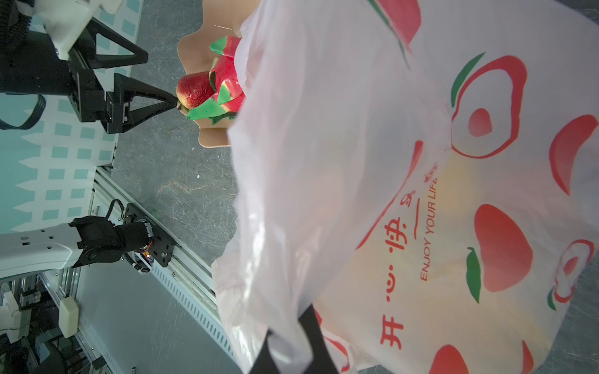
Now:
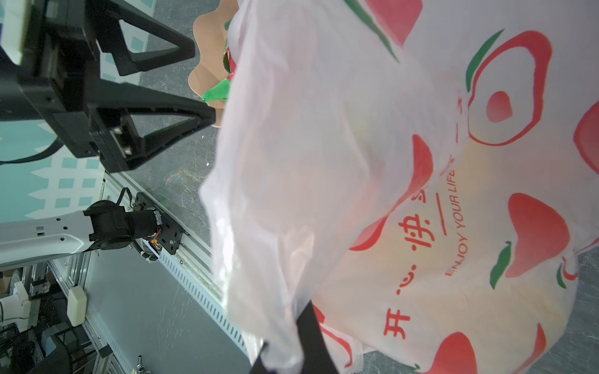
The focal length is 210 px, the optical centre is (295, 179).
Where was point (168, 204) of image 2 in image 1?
[159, 216]
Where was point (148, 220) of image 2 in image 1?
[139, 232]
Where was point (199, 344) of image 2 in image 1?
[193, 357]
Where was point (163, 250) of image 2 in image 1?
[155, 262]
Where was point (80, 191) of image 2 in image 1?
[68, 202]
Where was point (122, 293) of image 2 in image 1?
[115, 304]
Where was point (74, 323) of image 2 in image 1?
[66, 335]
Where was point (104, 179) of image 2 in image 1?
[93, 189]
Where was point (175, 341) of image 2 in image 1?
[169, 353]
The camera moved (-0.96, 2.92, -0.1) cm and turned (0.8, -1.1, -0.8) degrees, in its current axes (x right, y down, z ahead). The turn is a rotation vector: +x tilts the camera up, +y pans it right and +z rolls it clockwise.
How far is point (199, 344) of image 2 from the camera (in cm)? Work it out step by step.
In image 1: (193, 357)
Lens distortion: small, but non-square pixels can throw off triangulation
Depth ~ 47.6 cm
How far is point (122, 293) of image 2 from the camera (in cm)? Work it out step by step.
In image 1: (115, 304)
Lens distortion: small, but non-square pixels can throw off triangulation
Depth ~ 62.8 cm
